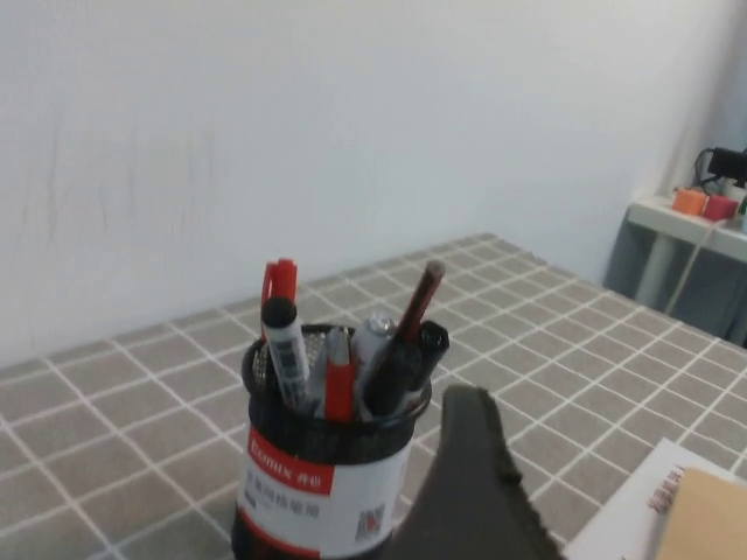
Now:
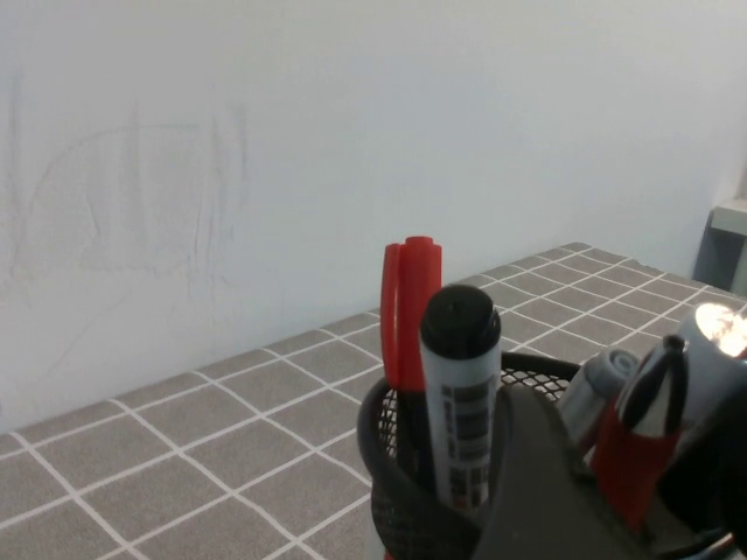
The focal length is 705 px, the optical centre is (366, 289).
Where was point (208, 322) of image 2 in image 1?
[178, 289]
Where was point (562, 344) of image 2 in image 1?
[441, 318]
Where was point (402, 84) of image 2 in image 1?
[333, 118]
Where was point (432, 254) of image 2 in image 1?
[291, 269]
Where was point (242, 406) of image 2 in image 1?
[198, 350]
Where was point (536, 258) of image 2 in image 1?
[450, 245]
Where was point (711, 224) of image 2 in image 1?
[628, 218]
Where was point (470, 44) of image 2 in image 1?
[391, 86]
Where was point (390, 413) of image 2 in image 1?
[264, 355]
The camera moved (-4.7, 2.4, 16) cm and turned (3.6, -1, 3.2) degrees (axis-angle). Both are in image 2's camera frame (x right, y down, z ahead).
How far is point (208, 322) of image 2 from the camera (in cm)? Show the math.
Same point in image 1: (178, 289)
Lens distortion: small
Without the rotation = (178, 289) rotated by (-3.6, 1, -3.2) degrees = (192, 343)
Parallax in y = 343 - 322 = 21 px
Pixels from centre = 343 - 289 = 54 px
Depth = (focal length · move down - pixels from centre · move ahead) / parallax = (705 · 2.4 - 54 · 16) / 21 = (1692 - 864) / 21 = 828 / 21 = 39.4 cm
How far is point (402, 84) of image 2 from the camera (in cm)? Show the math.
Same point in image 1: (333, 118)
Lens distortion: small
Without the rotation = (333, 118) rotated by (-3.6, 1, -3.2) degrees = (338, 166)
Parallax in y = 166 - 84 = 82 px
Pixels from centre = 166 - 289 = -123 px
Depth = (focal length · move down - pixels from centre · move ahead) / parallax = (705 · 2.4 - (-123) · 16) / 82 = (1692 - (-1968)) / 82 = 3660 / 82 = 44.6 cm
